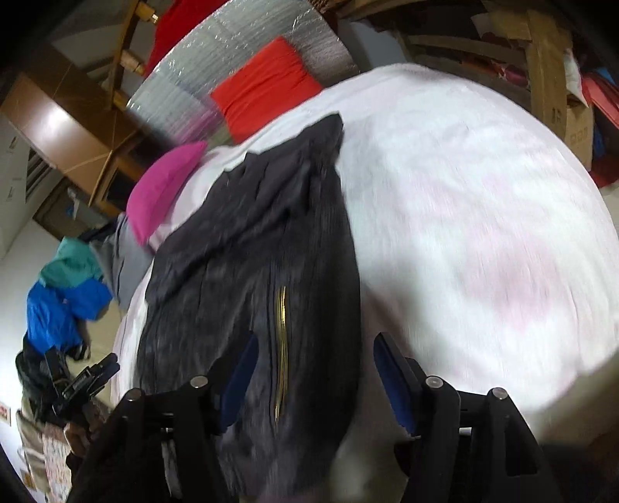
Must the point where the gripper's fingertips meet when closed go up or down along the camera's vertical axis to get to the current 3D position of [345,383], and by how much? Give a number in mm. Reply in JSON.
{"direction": "down", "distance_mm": 49}

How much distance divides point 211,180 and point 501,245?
0.758 meters

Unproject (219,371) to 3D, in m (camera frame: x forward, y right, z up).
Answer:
(0.080, -0.036, -0.038)

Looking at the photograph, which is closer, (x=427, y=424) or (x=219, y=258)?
(x=427, y=424)

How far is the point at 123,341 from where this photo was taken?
2.026 ft

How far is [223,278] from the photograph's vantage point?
0.294 m

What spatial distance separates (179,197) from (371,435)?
836 millimetres

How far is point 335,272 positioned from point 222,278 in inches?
6.59

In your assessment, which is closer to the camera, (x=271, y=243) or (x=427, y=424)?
(x=427, y=424)

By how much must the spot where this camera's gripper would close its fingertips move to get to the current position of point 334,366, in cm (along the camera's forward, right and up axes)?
(4.3, 1.5, -3.5)

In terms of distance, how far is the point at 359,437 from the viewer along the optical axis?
5.88 inches

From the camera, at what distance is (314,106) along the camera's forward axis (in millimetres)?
536

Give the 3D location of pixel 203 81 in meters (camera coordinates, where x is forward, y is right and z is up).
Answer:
(0.712, -0.486, 0.846)

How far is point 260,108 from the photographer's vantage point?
702 mm

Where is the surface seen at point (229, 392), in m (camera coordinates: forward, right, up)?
(0.073, -0.030, -0.043)

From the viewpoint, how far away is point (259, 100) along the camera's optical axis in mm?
694

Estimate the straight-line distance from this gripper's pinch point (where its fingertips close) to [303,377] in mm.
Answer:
58

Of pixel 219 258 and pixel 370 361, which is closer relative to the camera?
pixel 370 361

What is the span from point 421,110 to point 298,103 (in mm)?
560

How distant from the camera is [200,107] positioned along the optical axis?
0.821 m

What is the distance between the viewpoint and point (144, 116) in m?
0.763

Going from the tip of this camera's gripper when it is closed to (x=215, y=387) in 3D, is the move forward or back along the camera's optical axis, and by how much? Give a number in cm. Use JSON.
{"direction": "back", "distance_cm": 5.8}

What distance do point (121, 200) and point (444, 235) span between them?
1437 mm

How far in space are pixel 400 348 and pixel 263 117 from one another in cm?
85.5

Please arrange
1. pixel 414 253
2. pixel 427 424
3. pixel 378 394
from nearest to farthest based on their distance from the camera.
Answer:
pixel 427 424, pixel 378 394, pixel 414 253

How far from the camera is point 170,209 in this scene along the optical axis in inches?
28.30

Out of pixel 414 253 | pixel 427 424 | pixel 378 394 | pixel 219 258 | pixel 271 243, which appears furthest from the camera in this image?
pixel 219 258
